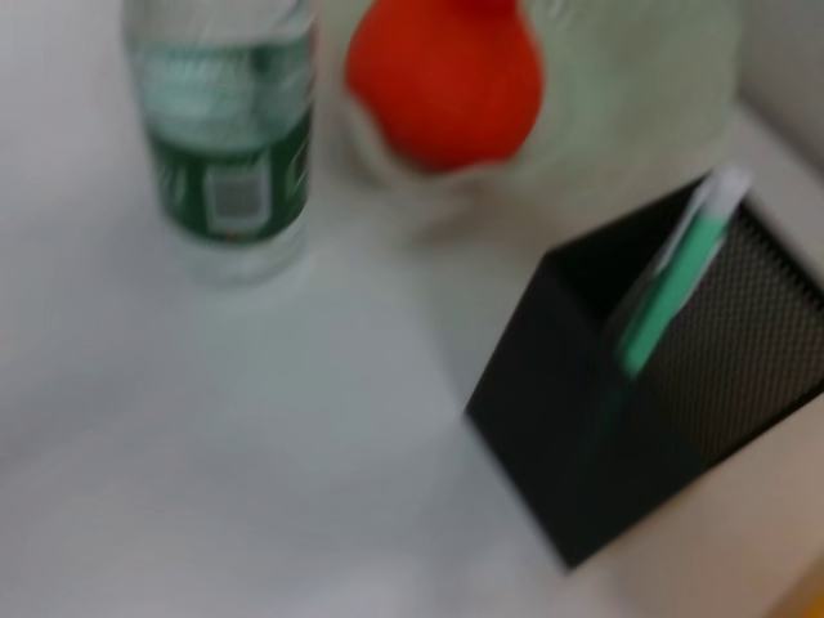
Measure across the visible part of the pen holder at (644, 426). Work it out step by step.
True size ≈ 12.3 cm
Opposite edges: (495, 456), (787, 249)
Size in the image = √((787 - 495)² + (456 - 249)²) = 358 px
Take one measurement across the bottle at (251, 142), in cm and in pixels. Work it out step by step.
True size ≈ 5.5 cm
Opposite edges: (147, 142), (310, 142)
Size in the image = 310 - 147 = 163 px
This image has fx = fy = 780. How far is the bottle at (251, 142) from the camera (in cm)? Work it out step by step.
Distance = focal length × true size / size in the image = 780 × 5.5 / 163 = 26.3 cm
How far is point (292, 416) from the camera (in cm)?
29.9
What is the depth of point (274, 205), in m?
0.29
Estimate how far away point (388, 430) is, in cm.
30.2
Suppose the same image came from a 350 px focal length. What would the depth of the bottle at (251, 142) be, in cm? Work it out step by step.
Distance = focal length × true size / size in the image = 350 × 5.5 / 163 = 11.8 cm
